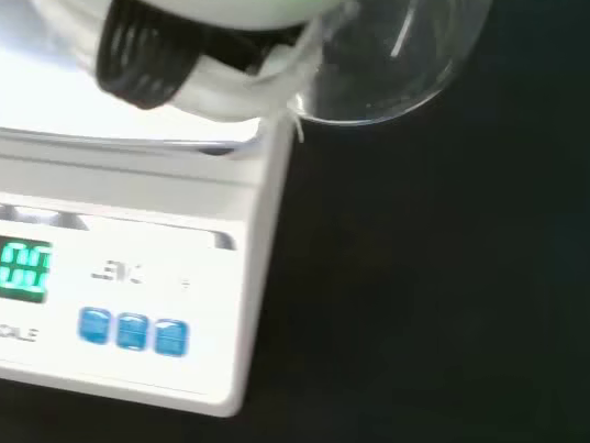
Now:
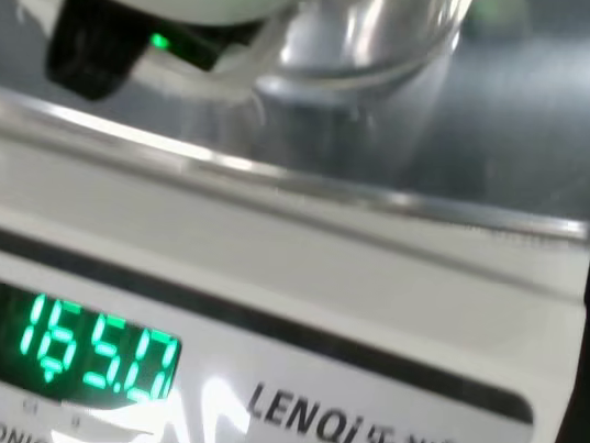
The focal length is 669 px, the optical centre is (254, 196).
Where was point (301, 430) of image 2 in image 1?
[121, 280]
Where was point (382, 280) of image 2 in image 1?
[157, 194]
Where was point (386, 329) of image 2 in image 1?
[158, 216]
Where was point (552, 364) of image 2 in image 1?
[241, 217]
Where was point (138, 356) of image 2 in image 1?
[29, 259]
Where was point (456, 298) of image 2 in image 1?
[194, 196]
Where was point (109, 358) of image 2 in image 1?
[12, 264]
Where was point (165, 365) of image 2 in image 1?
[44, 261]
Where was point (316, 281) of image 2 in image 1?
[122, 199]
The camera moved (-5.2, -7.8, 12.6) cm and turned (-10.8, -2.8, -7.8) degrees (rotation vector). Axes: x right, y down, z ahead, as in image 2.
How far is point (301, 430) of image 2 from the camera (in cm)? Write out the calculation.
Same point in image 1: (121, 280)
Lens distortion: small
With the camera's turn undone = (121, 280) rotated by (10.8, 2.8, 7.8) degrees = (154, 137)
Shift in y = 137 - 430 = -293 px
Pixels from centre = 137 - 196 = -59 px
Depth = (focal length × move down - pixels from centre × move ahead) / shift = (669 × (-7.8) - (-59) × 12.6) / (-293) = (-5218.2 - (-743.4)) / (-293) = -4474.8 / (-293) = 15.3 cm
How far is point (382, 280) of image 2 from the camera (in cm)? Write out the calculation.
Same point in image 1: (157, 194)
Lens distortion: small
With the camera's turn undone = (157, 194) rotated by (10.8, 2.8, 7.8) degrees = (198, 56)
Shift in y = 56 - 280 = -224 px
Pixels from centre = 56 - 196 = -140 px
Depth = (focal length × move down - pixels from centre × move ahead) / shift = (669 × (-7.8) - (-140) × 12.6) / (-224) = (-5218.2 - (-1764)) / (-224) = -3454.2 / (-224) = 15.4 cm
